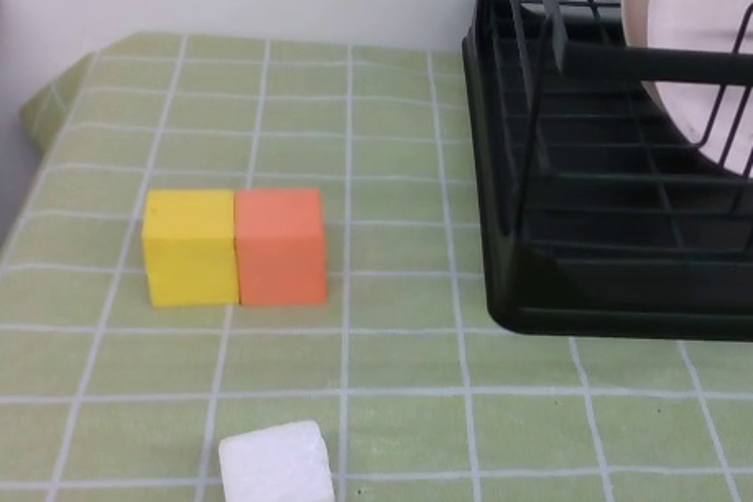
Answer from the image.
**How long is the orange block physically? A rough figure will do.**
around 2 inches

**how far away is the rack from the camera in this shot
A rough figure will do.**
Roughly 16 inches from the viewpoint.

